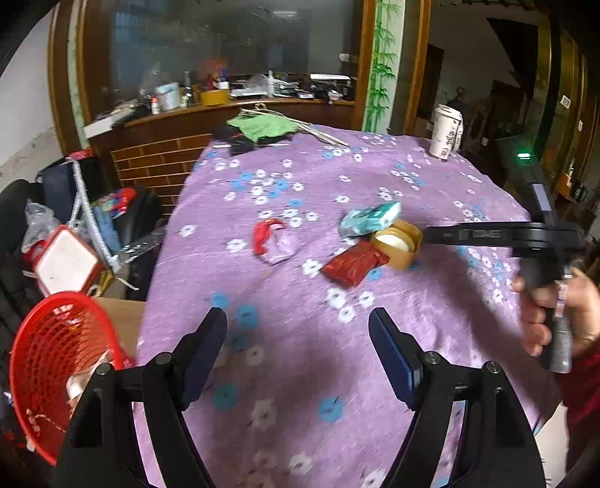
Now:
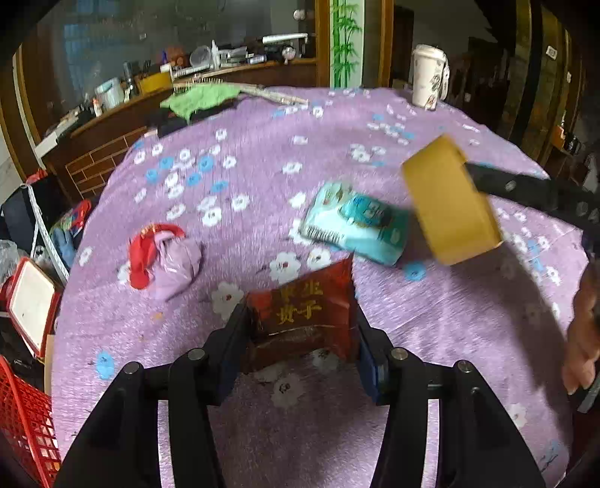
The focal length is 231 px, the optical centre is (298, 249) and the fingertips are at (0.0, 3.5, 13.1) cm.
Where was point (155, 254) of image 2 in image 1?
[268, 236]
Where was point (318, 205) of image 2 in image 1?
[360, 224]
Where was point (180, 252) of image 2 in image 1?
[290, 237]
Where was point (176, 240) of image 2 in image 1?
[285, 230]
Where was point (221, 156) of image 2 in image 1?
[291, 181]
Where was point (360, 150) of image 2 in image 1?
[386, 192]
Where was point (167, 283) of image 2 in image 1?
[278, 254]
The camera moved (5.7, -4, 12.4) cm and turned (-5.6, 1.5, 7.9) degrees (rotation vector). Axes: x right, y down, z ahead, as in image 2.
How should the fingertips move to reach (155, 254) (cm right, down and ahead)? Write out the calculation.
In image 1: (268, 236)
Lens distortion: too large to triangulate
Depth ≈ 13.9 cm
Right of the camera ≈ -10.0 cm
Down from the camera ≈ 0.3 cm
Offset = (right, down, depth) − fingertips = (-10.0, 0.3, 13.9) − (0.0, 3.5, 13.1) = (-10.0, -3.2, 0.8) cm
Would the fingertips close on that exact spot? no
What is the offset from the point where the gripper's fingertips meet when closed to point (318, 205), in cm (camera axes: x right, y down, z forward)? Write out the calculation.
In image 1: (360, 224)
Lens distortion: too large to triangulate
Depth ≈ 17.3 cm
Right of the camera = (x − centre x) × depth / focal length = (318 − 298) × 17.3 / 231 = 1.5 cm
Down from the camera = (y − centre y) × depth / focal length = (205 − 249) × 17.3 / 231 = -3.3 cm
Offset = (right, down, depth) − fingertips = (1.5, -3.3, 17.3) − (0.0, 3.5, 13.1) = (1.5, -6.8, 4.2) cm
Would the fingertips close on that exact spot? no
